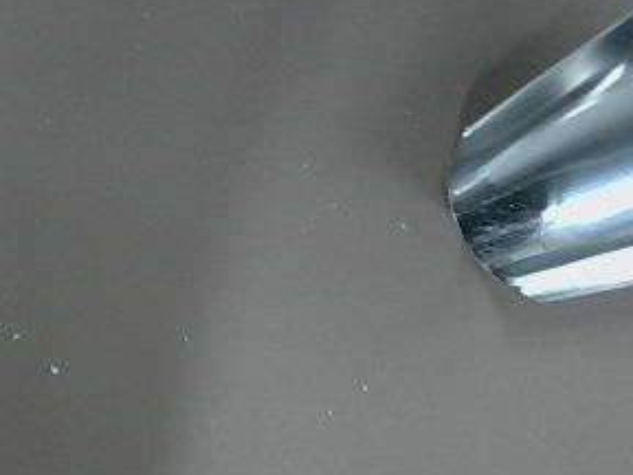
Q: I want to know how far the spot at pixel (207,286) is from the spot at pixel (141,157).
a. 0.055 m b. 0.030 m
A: a.
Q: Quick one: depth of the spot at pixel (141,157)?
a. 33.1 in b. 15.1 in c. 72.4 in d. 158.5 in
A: b.
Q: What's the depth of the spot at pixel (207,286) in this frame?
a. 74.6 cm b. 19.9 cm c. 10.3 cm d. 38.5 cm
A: d.
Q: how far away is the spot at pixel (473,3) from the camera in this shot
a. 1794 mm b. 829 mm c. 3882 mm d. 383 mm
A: d.
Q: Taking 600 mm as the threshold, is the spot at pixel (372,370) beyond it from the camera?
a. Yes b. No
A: b.
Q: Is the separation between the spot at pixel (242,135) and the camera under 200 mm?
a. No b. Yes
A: a.
